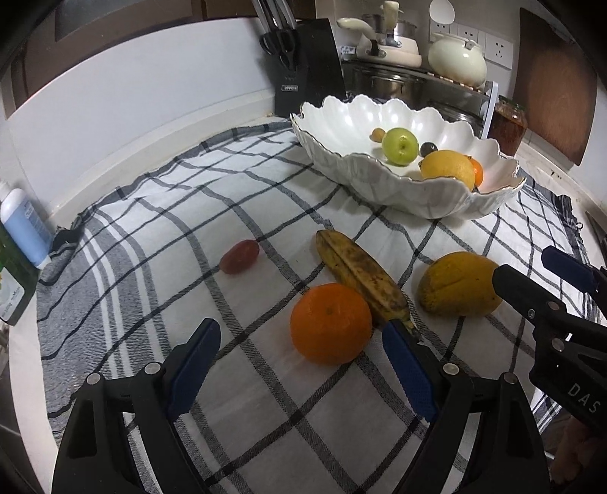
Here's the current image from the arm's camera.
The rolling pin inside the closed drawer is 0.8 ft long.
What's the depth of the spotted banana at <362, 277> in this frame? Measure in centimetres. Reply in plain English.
About 14 centimetres.
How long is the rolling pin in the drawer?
0.8 ft
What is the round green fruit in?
The round green fruit is in a white bowl with a scalloped rim.
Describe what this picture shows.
Black gripper jaws reach over a checked cloth with several pieces of fruit on it and a white bowl of fruit behind, in what looks like a kitchen.
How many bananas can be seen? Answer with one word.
One
